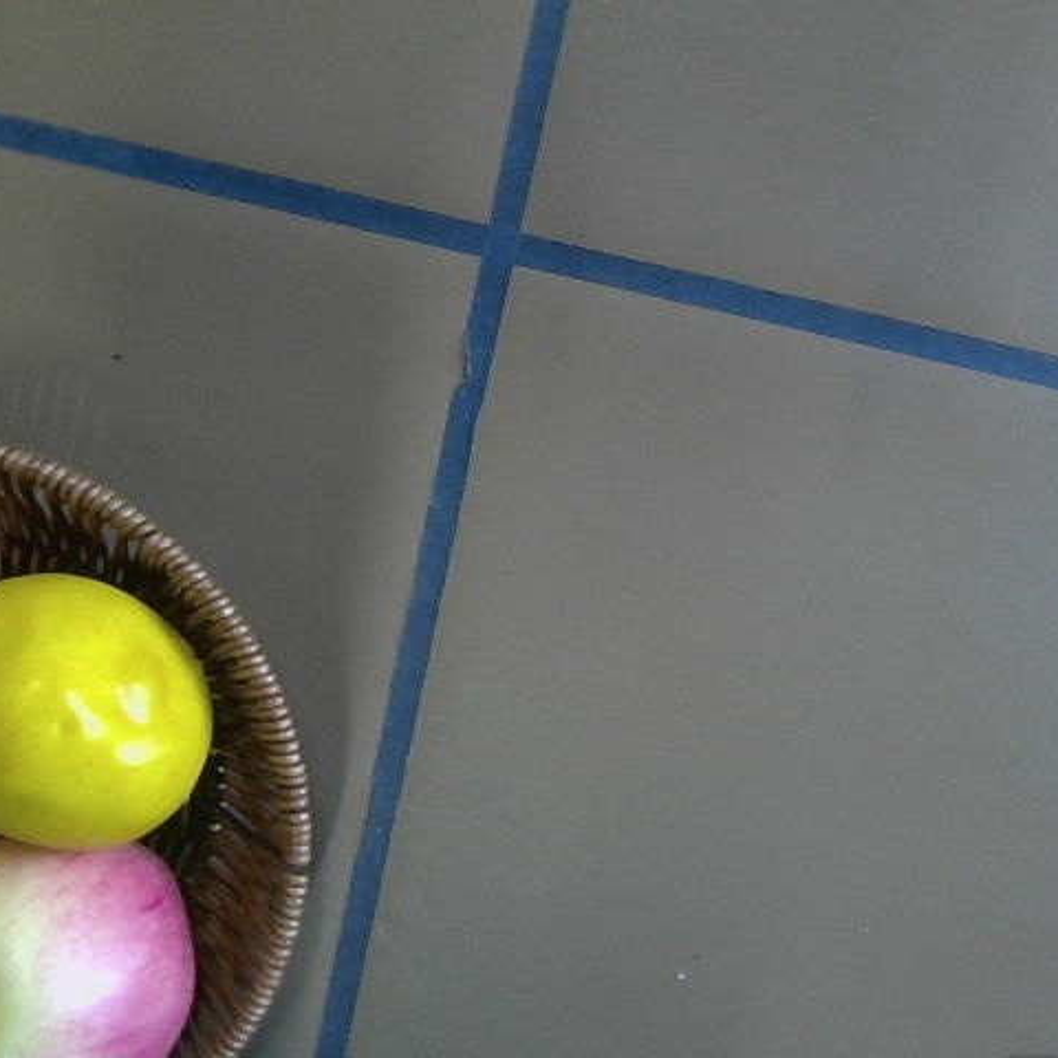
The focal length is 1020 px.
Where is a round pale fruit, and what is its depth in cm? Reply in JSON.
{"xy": [60, 721], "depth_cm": 25.2}
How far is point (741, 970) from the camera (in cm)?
34.9
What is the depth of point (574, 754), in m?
0.339
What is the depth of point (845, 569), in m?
0.334
